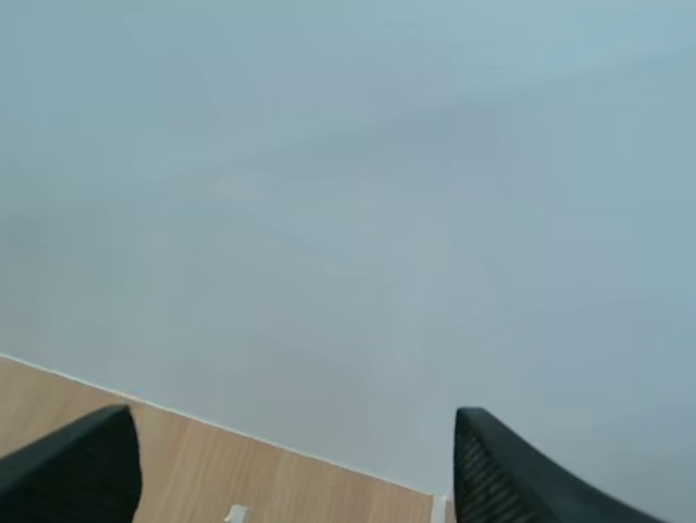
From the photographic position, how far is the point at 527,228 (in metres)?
0.293

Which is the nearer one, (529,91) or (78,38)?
(529,91)

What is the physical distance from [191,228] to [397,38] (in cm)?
16.6

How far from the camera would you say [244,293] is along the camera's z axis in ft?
1.204

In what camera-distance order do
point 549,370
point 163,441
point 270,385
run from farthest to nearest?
point 163,441 → point 270,385 → point 549,370

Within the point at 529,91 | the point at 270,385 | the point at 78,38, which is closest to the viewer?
the point at 529,91

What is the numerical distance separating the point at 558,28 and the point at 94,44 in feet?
0.684

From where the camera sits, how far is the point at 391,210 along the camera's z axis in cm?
30.2

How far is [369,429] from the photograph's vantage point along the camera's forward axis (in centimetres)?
44.4

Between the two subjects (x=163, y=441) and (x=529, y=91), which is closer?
(x=529, y=91)

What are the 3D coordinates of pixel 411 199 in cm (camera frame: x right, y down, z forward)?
(3.3, -3.2, 29.5)

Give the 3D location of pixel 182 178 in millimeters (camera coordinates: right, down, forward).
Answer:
(-90, -45, 314)

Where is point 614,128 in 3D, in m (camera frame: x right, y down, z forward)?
(0.118, -0.059, 0.251)

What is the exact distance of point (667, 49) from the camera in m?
0.225

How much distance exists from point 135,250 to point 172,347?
0.093 metres

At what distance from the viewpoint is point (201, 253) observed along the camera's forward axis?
0.350 m

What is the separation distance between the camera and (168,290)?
37.9 centimetres

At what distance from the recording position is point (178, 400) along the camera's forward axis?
47.1cm

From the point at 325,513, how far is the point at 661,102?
0.380 metres

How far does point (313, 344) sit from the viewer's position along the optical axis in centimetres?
38.8

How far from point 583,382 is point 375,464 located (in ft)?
0.648

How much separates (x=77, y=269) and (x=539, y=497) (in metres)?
0.374

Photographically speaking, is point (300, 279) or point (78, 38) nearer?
point (78, 38)
